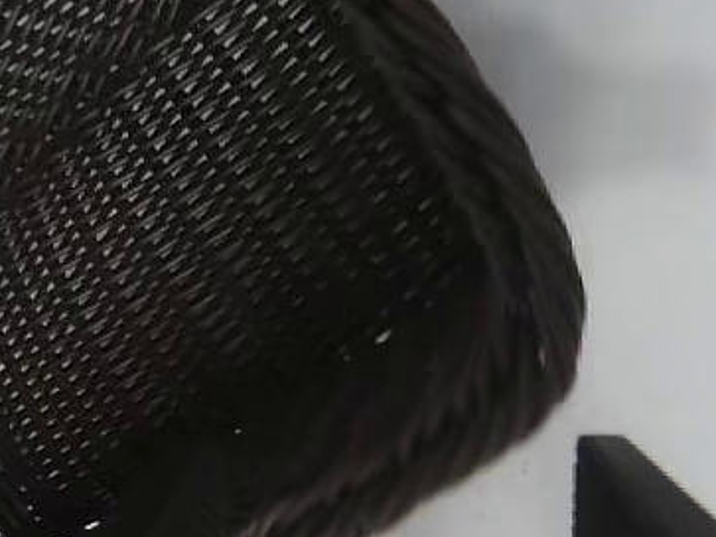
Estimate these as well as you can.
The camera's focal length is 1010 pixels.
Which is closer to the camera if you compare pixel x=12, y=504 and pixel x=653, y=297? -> Pixel x=653, y=297
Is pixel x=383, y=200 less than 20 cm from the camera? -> No
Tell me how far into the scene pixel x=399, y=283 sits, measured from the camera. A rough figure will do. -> 32 cm
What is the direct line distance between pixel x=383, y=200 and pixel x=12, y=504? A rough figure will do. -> 19 cm
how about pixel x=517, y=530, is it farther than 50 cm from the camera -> No
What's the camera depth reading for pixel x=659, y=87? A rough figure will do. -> 32 cm
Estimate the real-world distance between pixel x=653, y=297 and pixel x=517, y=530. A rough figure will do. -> 9 cm
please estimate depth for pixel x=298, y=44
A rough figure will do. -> 33 cm
